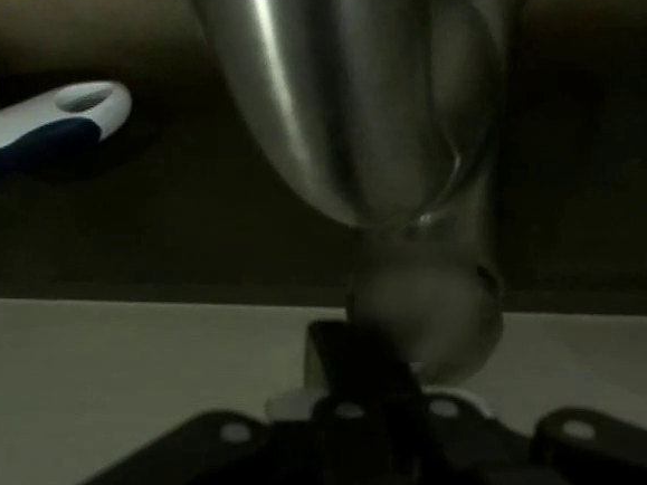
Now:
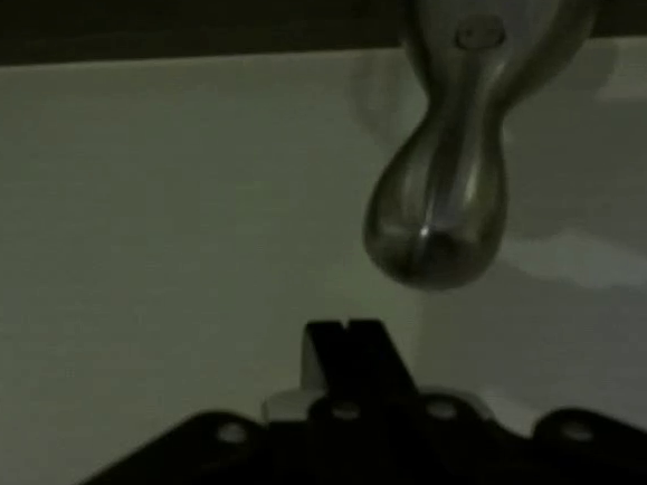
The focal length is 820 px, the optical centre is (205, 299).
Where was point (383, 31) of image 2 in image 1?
[337, 298]
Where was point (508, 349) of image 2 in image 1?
out of view
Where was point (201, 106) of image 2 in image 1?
[184, 344]
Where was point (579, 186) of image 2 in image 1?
hidden
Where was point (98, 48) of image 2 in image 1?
[95, 288]
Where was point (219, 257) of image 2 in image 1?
hidden
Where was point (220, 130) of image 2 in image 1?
[200, 367]
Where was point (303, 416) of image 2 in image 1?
on the gripper
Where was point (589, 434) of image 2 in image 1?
on the gripper
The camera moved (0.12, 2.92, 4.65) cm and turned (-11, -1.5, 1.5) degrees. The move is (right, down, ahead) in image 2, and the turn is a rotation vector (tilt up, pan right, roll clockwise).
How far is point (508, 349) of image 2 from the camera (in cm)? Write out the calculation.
Same point in image 1: out of view, so can't triangulate
Depth by eye ≈ 28.9 cm
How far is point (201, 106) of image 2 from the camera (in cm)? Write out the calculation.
Same point in image 1: (184, 344)
Lens distortion: small
With the camera's turn undone = (184, 344) rotated by (11, 1.5, -1.5) degrees = (205, 186)
Shift in y = 186 − 106 = 80 px
Pixels from centre = 186 − 299 = -113 px
Depth = (focal length × move down − pixels from centre × move ahead) ÷ shift = (820 × 2.92 − (-113) × 4.65) ÷ 80 = (2394.4 − (-525.45)) ÷ 80 = 2919.85 ÷ 80 = 36.5 cm
